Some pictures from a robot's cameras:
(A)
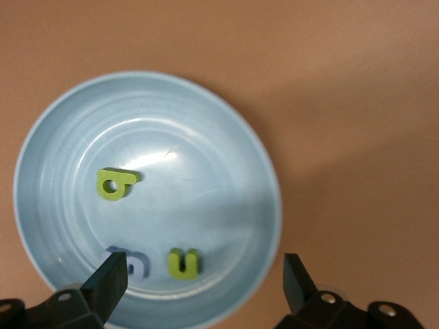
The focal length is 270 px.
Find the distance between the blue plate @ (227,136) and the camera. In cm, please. 19.1 centimetres
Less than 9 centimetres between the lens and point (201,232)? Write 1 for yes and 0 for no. 0
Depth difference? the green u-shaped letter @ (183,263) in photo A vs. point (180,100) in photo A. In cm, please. 2.9 centimetres
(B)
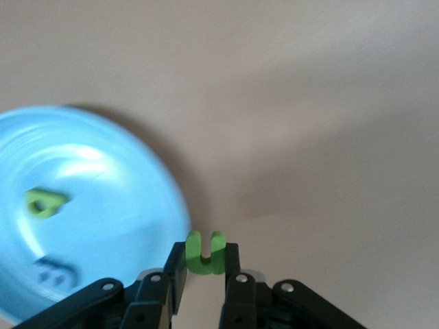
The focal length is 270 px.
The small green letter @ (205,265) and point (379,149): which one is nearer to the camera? the small green letter @ (205,265)
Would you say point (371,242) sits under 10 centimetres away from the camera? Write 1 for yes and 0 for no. 0
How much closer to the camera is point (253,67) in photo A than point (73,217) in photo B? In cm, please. 3.2 centimetres
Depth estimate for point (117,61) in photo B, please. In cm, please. 20.0 centimetres
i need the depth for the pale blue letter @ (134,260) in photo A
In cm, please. 21.6 centimetres
